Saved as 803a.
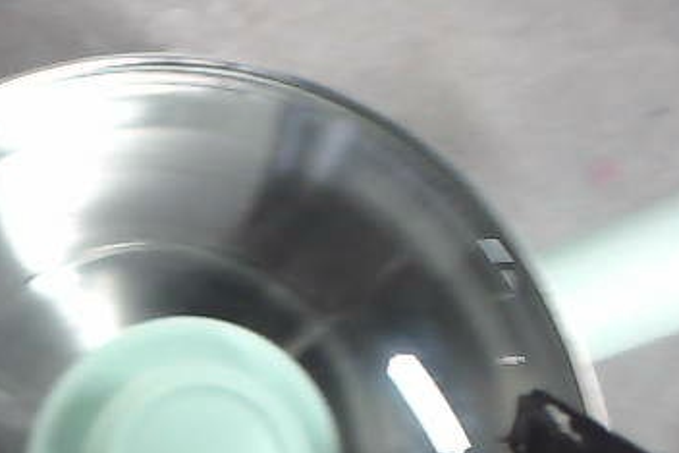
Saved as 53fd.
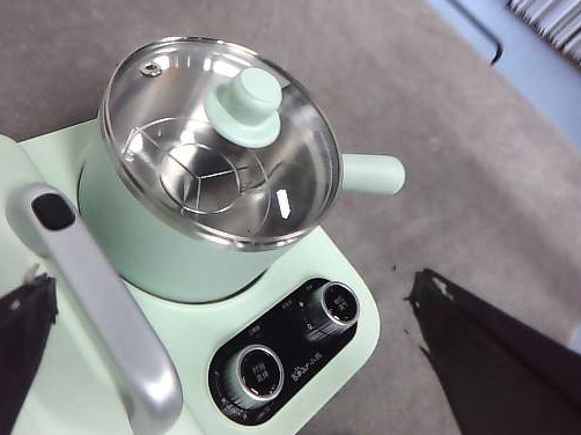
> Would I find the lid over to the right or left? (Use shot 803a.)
Left
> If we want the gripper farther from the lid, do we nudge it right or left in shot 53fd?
Right
